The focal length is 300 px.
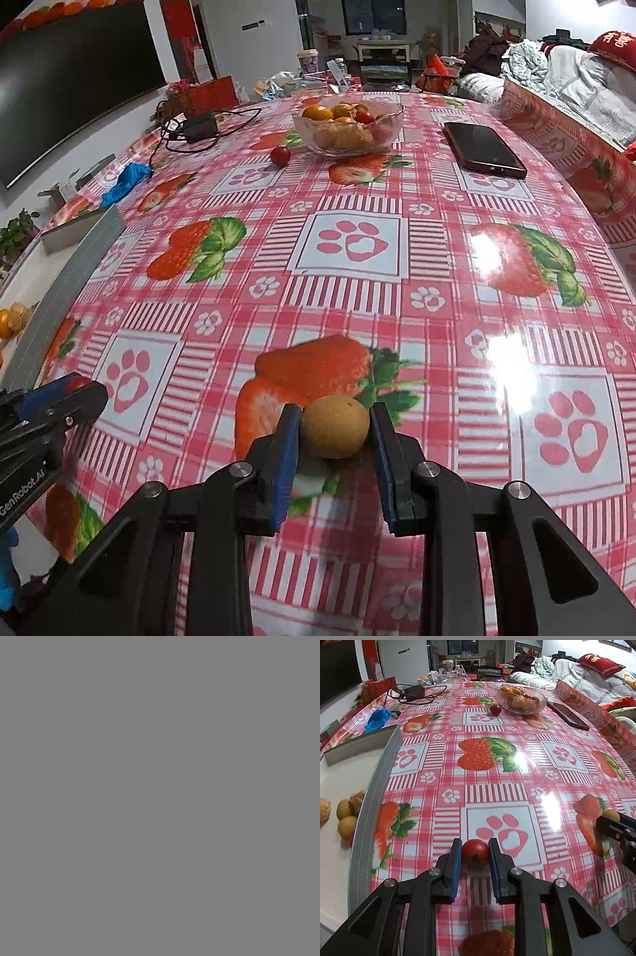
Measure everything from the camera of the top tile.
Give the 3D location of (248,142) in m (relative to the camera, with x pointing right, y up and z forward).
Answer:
(-0.106, 0.261, 0.385)

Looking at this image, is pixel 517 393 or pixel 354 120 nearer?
pixel 517 393

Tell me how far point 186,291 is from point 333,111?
27.2 centimetres

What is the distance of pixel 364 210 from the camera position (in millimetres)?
221

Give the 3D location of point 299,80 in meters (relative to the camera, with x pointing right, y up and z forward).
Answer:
(-0.077, 0.818, 0.803)

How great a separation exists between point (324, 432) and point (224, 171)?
0.34 metres

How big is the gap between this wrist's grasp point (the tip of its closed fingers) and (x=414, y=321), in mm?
65

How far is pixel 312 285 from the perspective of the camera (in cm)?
17.9

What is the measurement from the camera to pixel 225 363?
0.506 ft

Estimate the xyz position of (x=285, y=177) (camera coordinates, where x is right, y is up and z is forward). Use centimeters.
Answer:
(-3.4, 14.2, 28.1)

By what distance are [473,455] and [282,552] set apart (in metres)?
0.09

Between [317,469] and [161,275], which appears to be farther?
[161,275]

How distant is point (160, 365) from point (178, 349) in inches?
0.60

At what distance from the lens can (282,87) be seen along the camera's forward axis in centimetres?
80.1

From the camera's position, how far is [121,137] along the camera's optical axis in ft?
5.79

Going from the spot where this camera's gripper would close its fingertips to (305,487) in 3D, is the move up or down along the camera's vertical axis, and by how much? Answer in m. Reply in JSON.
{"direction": "down", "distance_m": 0.026}

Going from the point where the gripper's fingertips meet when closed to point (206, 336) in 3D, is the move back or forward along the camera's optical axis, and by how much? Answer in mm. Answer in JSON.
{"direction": "forward", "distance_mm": 42}

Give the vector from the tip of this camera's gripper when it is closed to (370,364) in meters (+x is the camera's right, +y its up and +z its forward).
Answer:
(0.016, 0.021, 0.014)

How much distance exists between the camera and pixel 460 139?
28.8 cm

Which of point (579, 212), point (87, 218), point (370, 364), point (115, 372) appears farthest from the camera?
point (87, 218)

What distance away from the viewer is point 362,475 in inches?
4.35

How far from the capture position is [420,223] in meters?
0.20

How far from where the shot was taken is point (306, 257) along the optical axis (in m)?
0.20

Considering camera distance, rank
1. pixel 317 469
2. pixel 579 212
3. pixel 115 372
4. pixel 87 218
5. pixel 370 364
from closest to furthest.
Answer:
1. pixel 317 469
2. pixel 370 364
3. pixel 115 372
4. pixel 579 212
5. pixel 87 218

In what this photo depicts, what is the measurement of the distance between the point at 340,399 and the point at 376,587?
3.09 inches

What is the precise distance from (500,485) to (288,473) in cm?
8.8

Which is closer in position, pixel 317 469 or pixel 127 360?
pixel 317 469
